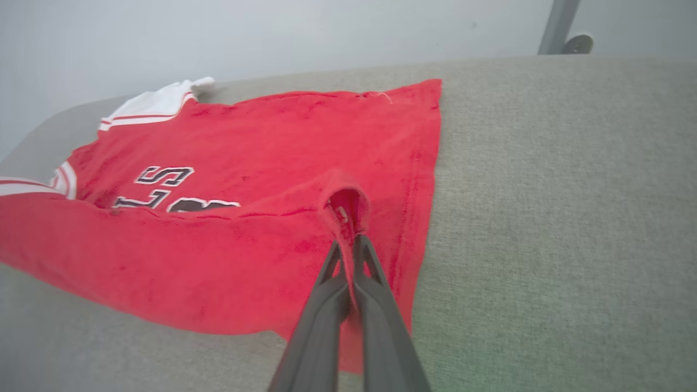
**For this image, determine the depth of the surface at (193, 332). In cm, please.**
17.9cm

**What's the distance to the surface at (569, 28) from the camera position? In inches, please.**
16.0in

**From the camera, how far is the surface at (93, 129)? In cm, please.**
38.8cm

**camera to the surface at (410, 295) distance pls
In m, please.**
0.163m

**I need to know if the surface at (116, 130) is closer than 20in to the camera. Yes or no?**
yes

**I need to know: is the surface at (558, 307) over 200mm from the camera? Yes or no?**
no

